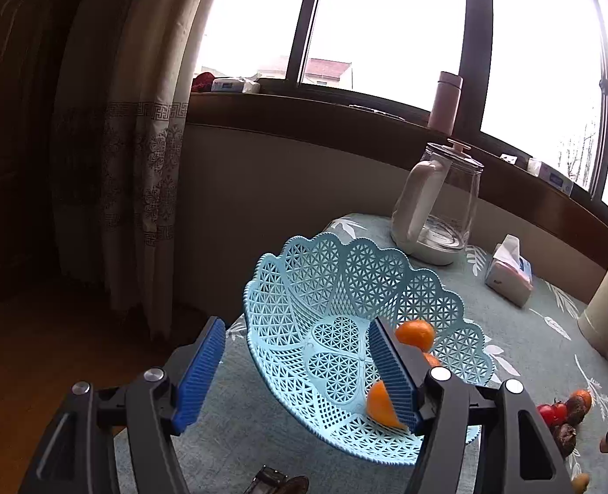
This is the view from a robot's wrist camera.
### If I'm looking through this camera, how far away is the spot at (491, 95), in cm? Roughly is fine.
56 cm

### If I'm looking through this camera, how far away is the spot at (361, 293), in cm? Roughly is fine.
27 cm

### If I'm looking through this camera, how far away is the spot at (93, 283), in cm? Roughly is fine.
109 cm

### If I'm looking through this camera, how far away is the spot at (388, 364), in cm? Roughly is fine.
9 cm

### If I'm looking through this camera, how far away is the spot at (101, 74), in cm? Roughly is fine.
68 cm

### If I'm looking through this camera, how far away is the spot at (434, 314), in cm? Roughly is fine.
25 cm

